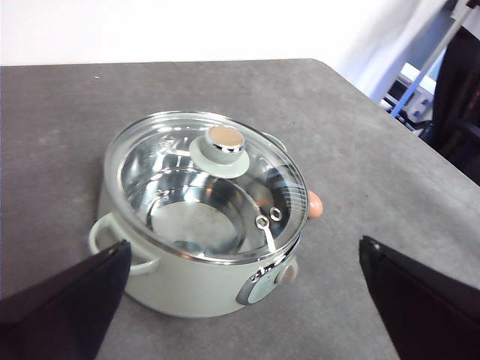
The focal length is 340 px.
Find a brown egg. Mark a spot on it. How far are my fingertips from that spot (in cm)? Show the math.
Where the fingertips would meet: pixel (245, 249), depth: about 13.3 cm
Brown egg: pixel (316, 210), depth: about 58.1 cm
Ahead = object depth - fingertip depth = 58.1 - 13.3 = 44.8 cm
Right of the fingertips: about 12.1 cm
Down from the fingertips: about 2.4 cm
Distance = sqrt(ahead^2 + right^2 + down^2) = sqrt(44.8^2 + 12.1^2 + 2.4^2) = 46.5 cm
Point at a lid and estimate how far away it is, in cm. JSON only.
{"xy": [199, 181], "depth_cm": 50.2}
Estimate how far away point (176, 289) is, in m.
0.347
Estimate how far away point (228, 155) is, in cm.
35.5
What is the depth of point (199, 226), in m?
0.488
